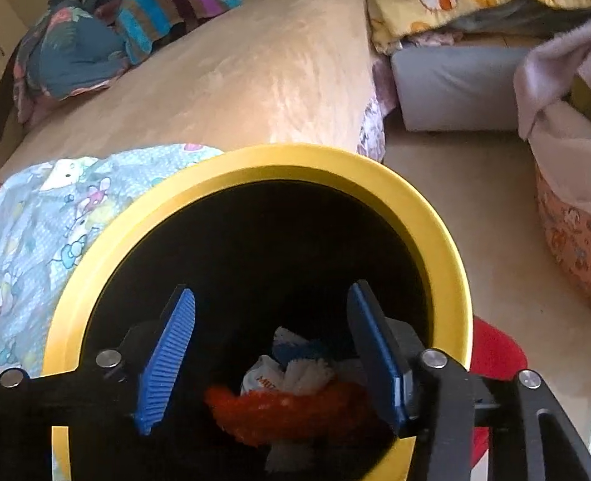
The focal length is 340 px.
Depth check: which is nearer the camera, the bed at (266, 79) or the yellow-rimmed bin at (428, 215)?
The yellow-rimmed bin
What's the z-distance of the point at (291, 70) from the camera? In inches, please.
19 in
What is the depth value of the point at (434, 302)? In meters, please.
0.15 m
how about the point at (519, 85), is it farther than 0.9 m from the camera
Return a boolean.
False
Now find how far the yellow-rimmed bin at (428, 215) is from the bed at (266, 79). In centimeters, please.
39 cm
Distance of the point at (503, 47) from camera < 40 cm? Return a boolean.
False
